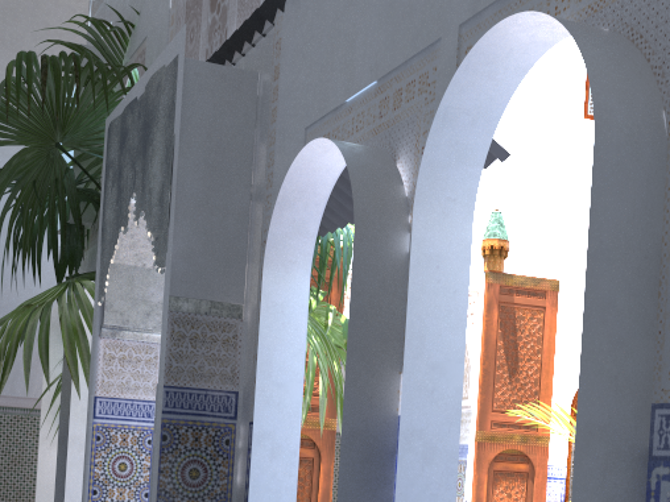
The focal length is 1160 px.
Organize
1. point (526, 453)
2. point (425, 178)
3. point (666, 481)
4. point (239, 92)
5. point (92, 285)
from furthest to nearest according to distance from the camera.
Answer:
point (526, 453) → point (92, 285) → point (239, 92) → point (425, 178) → point (666, 481)

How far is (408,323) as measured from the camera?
2484 millimetres

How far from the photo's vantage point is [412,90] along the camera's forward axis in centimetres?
297

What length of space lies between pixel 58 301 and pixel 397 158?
10.3 feet

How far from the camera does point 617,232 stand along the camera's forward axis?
1934 millimetres

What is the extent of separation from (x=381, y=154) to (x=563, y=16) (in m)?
0.77

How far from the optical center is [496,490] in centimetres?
801

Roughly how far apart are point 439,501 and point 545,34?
0.97m

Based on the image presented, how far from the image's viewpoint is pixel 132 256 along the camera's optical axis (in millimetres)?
4932

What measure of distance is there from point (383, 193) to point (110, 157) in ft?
7.39

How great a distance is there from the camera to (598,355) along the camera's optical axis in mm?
1886

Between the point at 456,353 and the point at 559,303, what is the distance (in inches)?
243

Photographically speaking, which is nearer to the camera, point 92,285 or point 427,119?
point 427,119

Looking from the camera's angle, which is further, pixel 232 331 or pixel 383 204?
pixel 232 331

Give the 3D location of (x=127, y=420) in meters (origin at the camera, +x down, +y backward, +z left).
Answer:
(0.71, -4.86, 0.88)

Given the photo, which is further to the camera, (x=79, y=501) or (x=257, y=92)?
(x=79, y=501)

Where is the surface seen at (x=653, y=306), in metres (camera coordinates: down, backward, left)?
(0.09, -1.94, -0.53)

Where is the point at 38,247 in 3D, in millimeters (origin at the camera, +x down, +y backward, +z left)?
(-10, -5961, 1493)

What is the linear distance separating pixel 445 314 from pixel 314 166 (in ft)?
2.98

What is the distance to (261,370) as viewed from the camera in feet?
11.0

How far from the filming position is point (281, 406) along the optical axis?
3.36 metres

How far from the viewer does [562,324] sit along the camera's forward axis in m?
8.52

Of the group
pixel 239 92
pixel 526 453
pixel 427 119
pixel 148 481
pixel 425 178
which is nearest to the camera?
pixel 425 178
